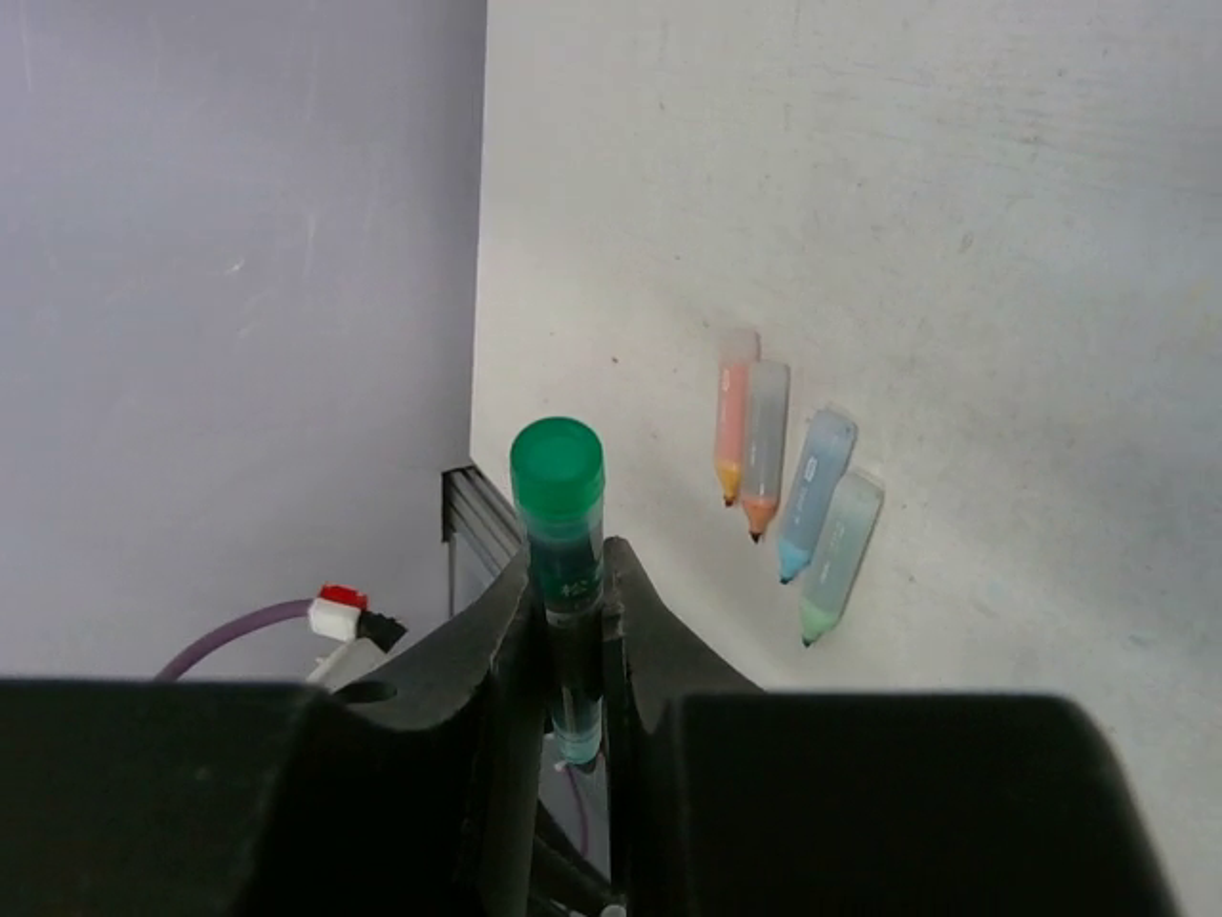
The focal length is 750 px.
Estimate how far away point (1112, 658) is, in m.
0.279
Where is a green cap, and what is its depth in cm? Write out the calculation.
Location: (558, 449)
Endpoints: (553, 419), (561, 520)
Apparent span = √((561 − 553)² + (520 − 419)²) = 101 px
True span ≈ 1.2 cm
Depth = focal length × true span / apparent span = 750 × 1.2 / 101 = 8.9 cm
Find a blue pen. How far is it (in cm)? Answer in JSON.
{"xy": [833, 434], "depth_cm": 36.4}
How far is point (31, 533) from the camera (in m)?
0.663
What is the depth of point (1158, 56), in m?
0.237
